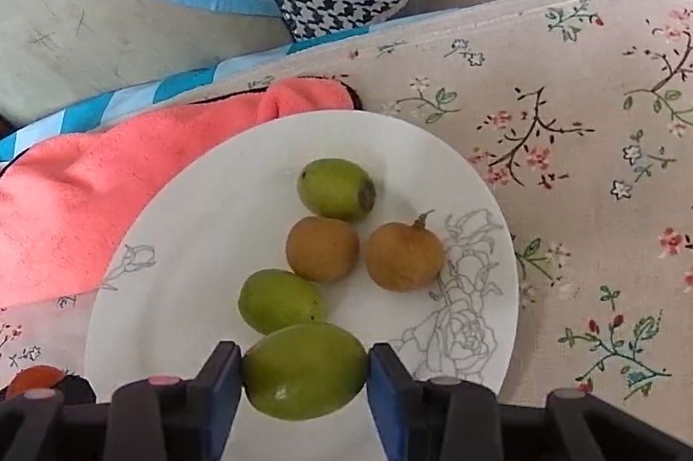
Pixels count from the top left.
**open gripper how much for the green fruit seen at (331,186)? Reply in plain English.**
About 35 millimetres, judging by the image.

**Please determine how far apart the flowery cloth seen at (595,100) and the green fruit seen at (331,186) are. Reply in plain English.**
Roughly 129 millimetres in a straight line.

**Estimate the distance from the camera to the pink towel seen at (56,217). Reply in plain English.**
329 millimetres or so.

